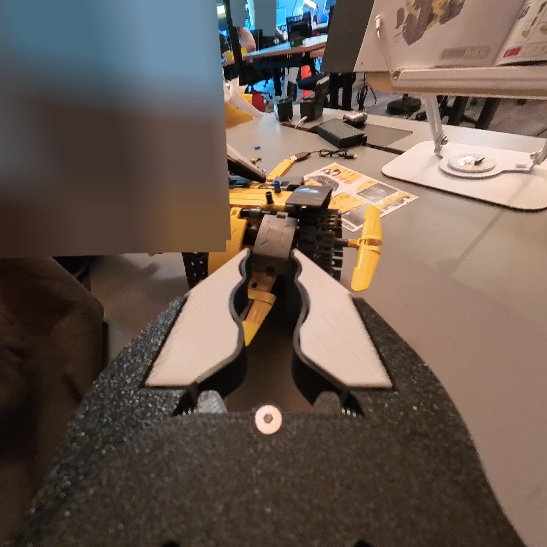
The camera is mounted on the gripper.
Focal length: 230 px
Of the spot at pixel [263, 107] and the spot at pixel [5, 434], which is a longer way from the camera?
spot at pixel [263, 107]
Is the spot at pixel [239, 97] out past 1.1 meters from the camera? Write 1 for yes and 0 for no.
0
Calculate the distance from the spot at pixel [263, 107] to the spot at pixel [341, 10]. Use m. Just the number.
4.061
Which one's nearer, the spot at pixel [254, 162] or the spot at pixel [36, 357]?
spot at pixel [36, 357]
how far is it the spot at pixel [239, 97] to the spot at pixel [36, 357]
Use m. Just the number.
0.898
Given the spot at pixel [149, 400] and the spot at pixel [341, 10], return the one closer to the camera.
spot at pixel [149, 400]
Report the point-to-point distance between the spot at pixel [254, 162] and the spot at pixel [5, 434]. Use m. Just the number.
0.548
